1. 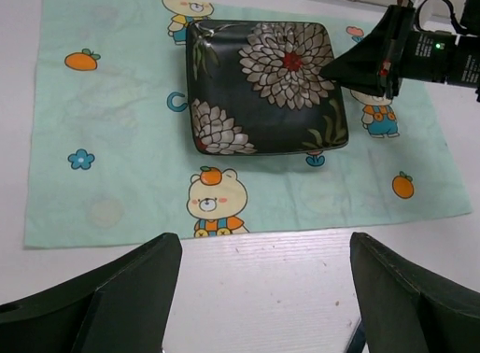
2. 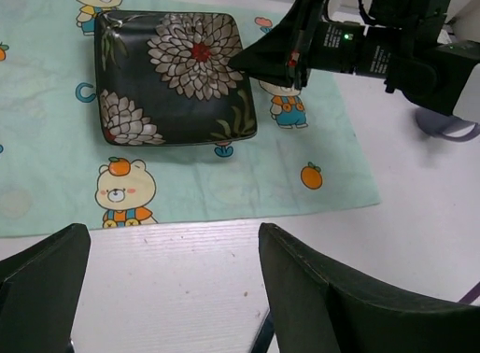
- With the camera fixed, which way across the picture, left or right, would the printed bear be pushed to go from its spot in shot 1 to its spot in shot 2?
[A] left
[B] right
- [A]
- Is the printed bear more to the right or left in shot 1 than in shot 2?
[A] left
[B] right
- [B]
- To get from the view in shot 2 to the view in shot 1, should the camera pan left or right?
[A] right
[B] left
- [B]
